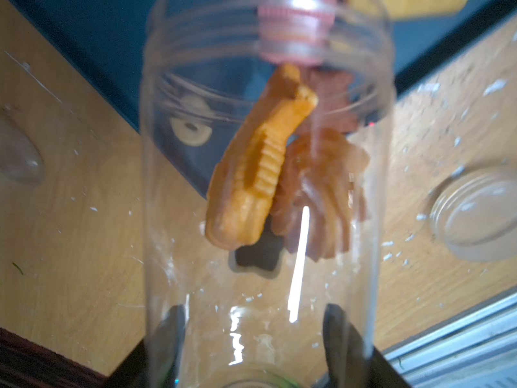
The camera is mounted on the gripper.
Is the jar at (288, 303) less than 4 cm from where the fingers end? yes
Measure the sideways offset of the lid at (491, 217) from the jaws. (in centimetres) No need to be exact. right by 18 cm
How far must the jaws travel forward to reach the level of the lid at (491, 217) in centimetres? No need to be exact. approximately 7 cm
